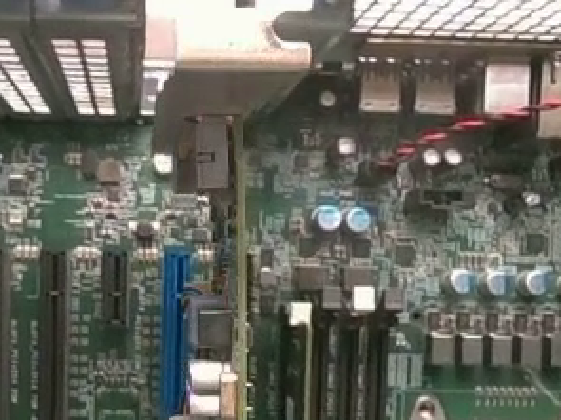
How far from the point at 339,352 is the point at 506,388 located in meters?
0.06

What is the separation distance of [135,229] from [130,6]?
0.366 ft

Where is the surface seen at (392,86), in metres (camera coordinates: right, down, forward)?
(0.035, -0.039, 0.253)

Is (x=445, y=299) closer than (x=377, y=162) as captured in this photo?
No

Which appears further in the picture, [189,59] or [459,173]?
[459,173]

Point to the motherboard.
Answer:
[90, 396]

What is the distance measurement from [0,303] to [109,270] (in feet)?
0.12

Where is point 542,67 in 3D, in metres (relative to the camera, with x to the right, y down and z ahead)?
(0.079, -0.043, 0.249)

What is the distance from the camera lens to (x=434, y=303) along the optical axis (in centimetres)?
26.8

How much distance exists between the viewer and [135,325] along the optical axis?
9.75 inches

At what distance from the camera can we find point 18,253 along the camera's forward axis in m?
0.24

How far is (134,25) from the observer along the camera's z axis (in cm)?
15.0

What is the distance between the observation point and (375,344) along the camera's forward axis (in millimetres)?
260

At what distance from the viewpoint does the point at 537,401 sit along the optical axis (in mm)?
272

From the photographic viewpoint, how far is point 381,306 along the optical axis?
24.8 cm

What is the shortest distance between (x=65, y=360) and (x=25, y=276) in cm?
3.1

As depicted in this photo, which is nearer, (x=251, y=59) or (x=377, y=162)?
(x=251, y=59)

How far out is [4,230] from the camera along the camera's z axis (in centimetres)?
24.2
